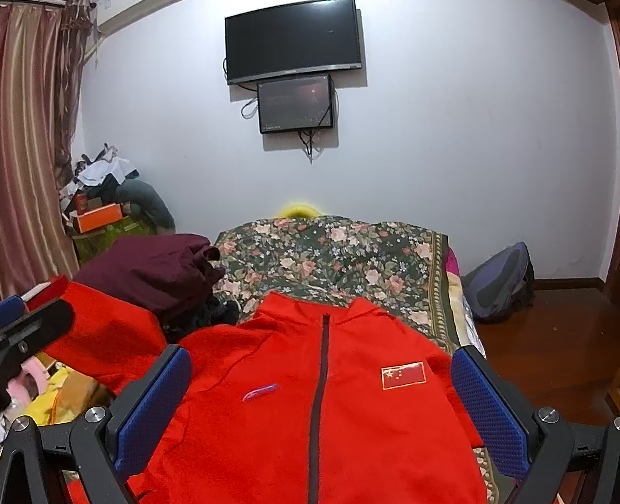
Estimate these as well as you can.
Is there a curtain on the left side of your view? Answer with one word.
Yes
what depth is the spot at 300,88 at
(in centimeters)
About 137cm from the camera.
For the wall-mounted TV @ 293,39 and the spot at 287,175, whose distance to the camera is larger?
The spot at 287,175.
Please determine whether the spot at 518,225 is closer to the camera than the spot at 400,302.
No.
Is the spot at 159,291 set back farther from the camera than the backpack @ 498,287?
No.
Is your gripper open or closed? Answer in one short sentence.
My gripper is open.
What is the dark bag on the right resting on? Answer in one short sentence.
The dark bag is resting on the wooden floor.
